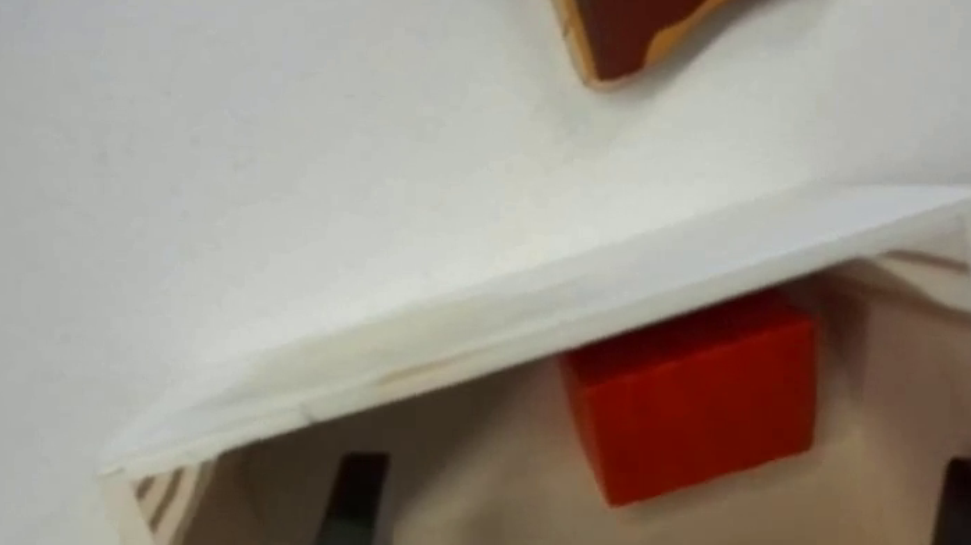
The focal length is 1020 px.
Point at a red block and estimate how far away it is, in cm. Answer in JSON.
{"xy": [703, 406], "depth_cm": 17.7}
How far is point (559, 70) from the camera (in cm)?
19.5
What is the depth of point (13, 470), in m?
0.21
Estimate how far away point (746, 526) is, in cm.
21.3
